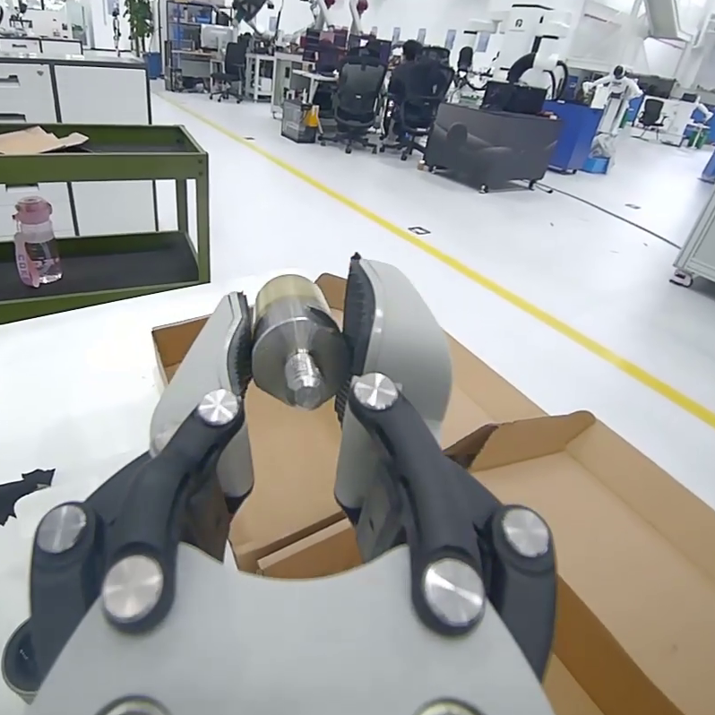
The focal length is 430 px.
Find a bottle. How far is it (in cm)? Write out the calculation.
Location: (38, 262)
Endpoints: (27, 195), (42, 284)
Apparent size = √((42 − 27)² + (284 − 195)²) = 90 px
True size ≈ 21.7 cm
Depth = focal length × true size ÷ apparent size = 430 × 21.7 ÷ 90 = 103.7 cm
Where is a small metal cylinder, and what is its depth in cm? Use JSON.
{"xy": [297, 347], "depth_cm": 11.2}
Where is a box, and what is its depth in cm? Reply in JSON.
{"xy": [699, 666], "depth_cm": 28.5}
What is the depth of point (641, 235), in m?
3.099
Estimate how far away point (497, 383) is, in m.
0.623
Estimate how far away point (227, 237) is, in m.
2.314
